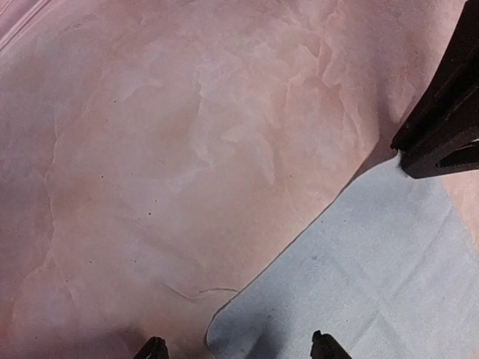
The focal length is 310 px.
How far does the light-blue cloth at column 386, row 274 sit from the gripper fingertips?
The fingertips are 7.4 centimetres from the light-blue cloth.

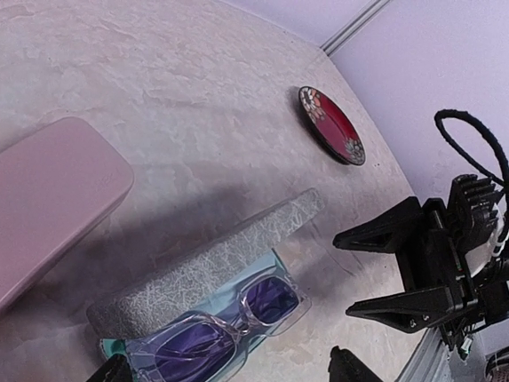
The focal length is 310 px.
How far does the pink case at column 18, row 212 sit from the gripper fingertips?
The fingertips are 12.8 centimetres from the pink case.

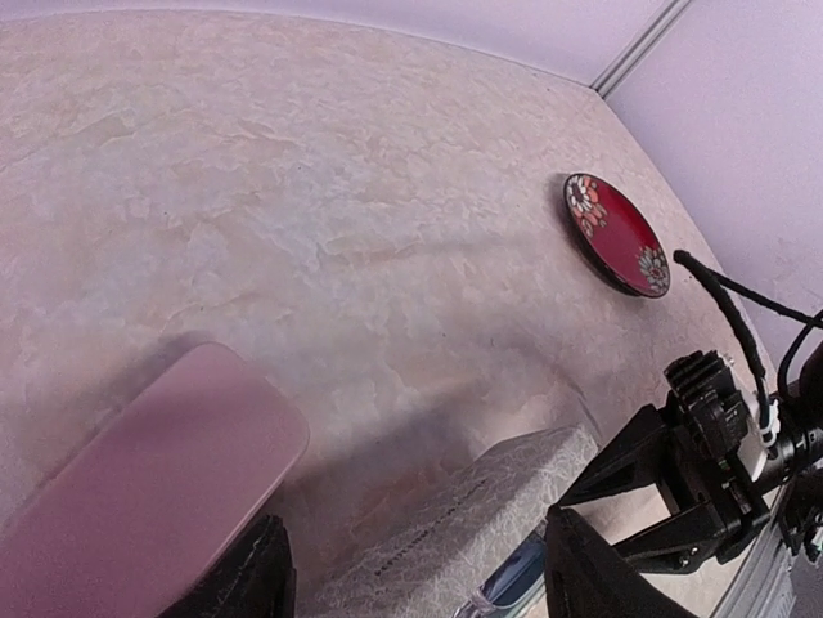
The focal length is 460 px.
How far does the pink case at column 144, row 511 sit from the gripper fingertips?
The fingertips are 11.6 centimetres from the pink case.

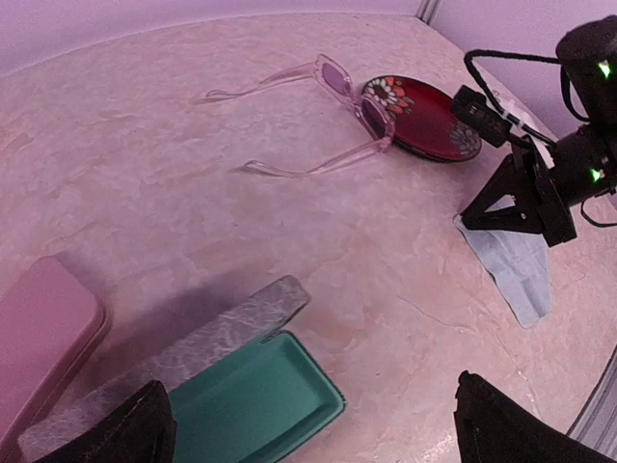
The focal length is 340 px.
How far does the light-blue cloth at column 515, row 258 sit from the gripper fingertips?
The fingertips are 29.7 centimetres from the light-blue cloth.

